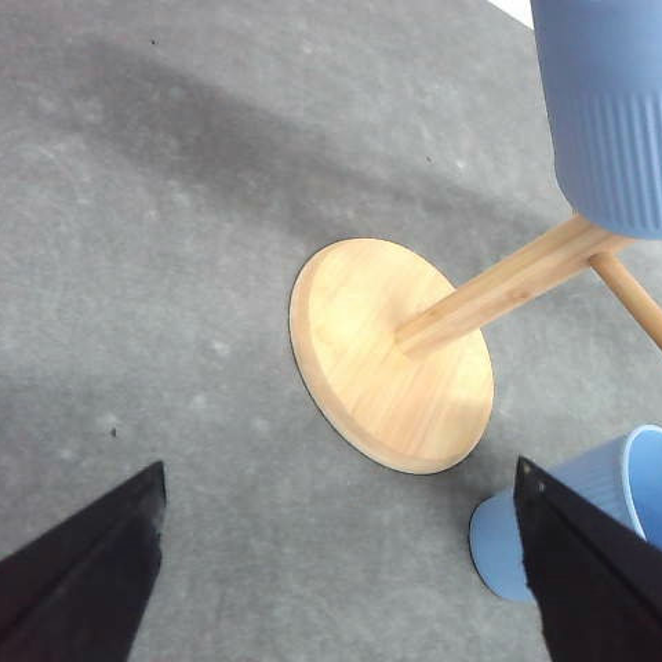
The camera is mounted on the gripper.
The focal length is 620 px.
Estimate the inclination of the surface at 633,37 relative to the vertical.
14°
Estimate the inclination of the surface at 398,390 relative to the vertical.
89°
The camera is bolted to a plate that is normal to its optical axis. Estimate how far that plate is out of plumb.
46°
